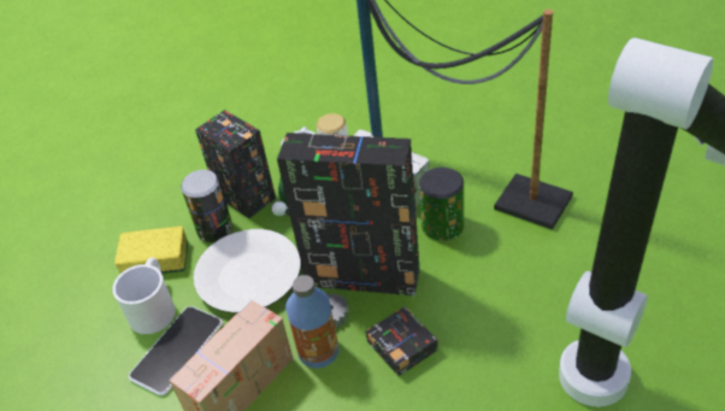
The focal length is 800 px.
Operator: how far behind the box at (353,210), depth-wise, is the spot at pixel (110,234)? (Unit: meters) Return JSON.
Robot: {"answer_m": 0.29}
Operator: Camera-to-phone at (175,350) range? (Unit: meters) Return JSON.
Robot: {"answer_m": 1.25}
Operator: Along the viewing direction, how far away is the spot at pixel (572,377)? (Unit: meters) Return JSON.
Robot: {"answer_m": 1.12}
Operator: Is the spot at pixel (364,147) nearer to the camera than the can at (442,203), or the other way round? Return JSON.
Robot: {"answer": "spot at pixel (364,147)"}
